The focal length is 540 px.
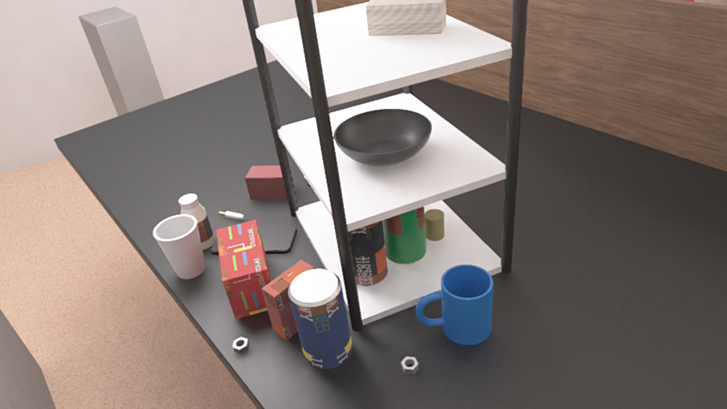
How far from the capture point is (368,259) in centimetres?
77.4

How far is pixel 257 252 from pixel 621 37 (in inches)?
30.59

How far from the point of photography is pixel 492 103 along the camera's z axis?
1.299 meters

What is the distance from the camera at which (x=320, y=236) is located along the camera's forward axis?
0.923 meters

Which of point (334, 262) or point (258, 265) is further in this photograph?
point (334, 262)

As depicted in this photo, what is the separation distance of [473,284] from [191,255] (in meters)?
0.443

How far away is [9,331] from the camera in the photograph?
1.447m

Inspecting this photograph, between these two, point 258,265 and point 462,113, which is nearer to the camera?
point 258,265

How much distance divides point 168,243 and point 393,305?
35.9 cm

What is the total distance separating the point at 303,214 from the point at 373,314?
28.7 cm

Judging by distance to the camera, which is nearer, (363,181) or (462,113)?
(363,181)

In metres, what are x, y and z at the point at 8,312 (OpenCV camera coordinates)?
(-1.229, 0.372, 1.871)

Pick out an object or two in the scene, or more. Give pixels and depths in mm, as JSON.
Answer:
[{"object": "box", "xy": [243, 268], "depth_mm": 774}, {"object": "can", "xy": [320, 318], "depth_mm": 649}, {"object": "nut", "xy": [239, 342], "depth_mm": 754}, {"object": "block", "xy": [406, 17], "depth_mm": 692}]

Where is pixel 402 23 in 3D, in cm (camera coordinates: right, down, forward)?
(5.1, -23.3, 69.7)

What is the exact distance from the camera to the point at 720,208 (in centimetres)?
88.6

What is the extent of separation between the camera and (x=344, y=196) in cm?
71.2

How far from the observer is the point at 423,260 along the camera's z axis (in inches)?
33.27

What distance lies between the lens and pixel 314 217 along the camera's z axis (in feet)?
3.183
